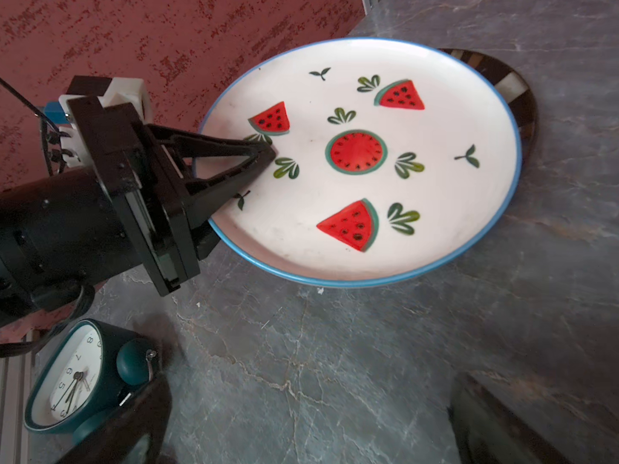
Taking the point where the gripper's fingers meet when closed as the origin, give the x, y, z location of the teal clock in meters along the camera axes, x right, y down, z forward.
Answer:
(-0.192, 0.075, 0.154)
